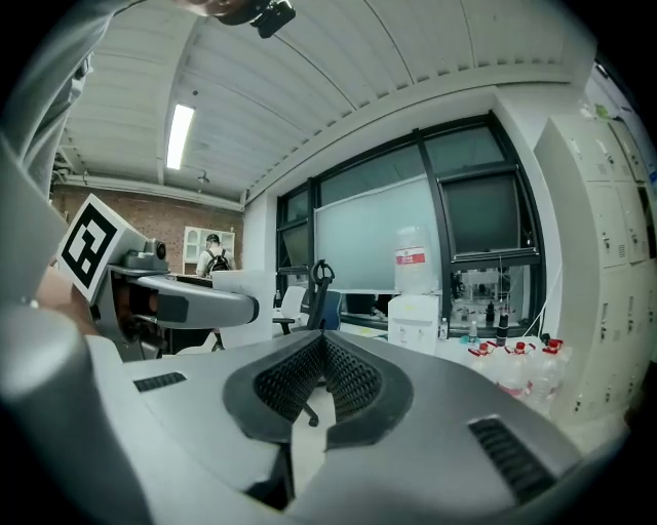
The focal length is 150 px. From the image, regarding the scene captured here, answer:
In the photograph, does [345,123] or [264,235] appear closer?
[345,123]

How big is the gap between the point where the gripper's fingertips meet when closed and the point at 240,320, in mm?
64

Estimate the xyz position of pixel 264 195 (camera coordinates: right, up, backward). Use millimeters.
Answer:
(-1280, 1268, -2905)

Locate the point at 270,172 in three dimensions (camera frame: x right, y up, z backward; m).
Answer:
(-1.065, 1.595, -2.604)

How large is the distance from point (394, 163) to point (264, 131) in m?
1.773

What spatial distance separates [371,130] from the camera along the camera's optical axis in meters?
1.443

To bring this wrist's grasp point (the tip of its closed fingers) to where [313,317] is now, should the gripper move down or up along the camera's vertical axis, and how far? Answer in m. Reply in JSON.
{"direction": "down", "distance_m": 0.293}

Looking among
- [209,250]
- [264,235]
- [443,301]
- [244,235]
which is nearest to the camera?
[443,301]

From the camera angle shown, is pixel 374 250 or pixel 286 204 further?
pixel 286 204

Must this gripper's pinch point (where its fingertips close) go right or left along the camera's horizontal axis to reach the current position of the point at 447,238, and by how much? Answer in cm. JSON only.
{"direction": "right", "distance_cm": 107.1}

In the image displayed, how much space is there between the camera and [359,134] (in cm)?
151.6

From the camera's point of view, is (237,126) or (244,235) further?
(244,235)

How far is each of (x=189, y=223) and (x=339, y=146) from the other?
3128 millimetres

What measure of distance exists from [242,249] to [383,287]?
3.169 m

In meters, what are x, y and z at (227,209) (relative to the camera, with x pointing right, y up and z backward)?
(-2.319, 1.111, -3.152)

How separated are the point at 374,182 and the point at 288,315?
2.014m

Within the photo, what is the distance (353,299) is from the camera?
2.021 meters

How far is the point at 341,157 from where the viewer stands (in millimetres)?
1946

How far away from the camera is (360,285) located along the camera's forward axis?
72.42 inches

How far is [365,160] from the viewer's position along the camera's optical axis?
189.6 cm

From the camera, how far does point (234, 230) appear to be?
3250 mm

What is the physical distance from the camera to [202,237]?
2.586 meters

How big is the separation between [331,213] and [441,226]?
143.6 cm

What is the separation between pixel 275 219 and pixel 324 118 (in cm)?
201.4

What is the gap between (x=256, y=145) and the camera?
188.7 centimetres

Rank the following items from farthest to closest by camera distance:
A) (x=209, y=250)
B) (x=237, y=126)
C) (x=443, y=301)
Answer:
(x=209, y=250) > (x=237, y=126) > (x=443, y=301)

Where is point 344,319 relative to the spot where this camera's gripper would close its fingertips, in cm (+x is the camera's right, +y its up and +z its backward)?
(23.2, -75.6, -181.6)
